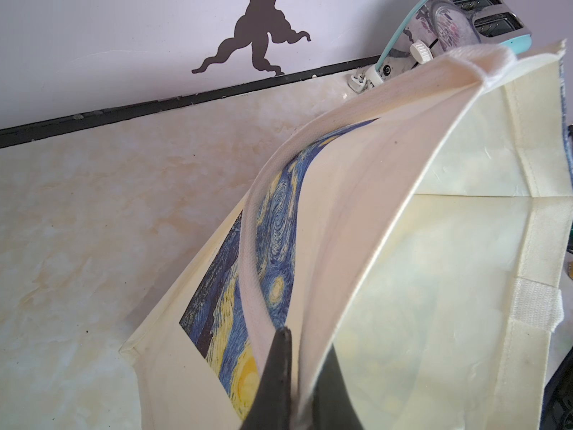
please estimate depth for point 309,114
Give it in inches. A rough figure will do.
Roughly 19 in
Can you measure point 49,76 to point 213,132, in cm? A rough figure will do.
Roughly 22 cm
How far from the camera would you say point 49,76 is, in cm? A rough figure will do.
Roughly 33 cm
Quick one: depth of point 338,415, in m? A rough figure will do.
Roughly 0.06 m
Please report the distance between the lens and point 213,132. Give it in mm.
Roughly 423 mm
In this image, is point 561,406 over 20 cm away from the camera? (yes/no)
Yes
